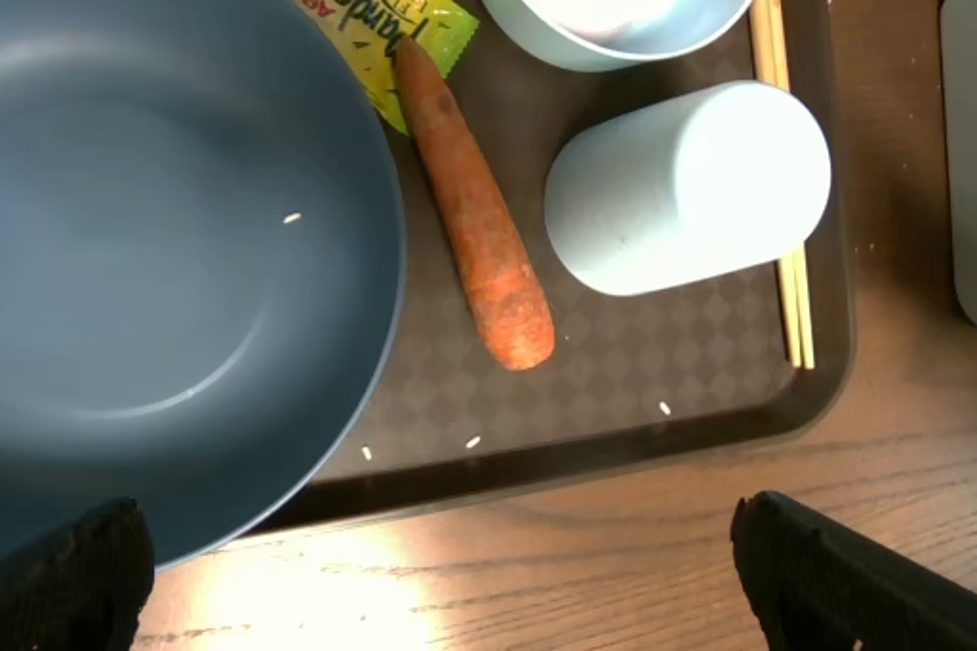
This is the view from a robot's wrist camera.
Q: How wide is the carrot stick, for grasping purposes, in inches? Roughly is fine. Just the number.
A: 1
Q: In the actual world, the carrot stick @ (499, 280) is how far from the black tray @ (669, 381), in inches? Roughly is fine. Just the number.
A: 4
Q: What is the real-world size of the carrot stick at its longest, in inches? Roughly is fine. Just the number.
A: 5
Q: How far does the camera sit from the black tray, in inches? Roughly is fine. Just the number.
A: 11
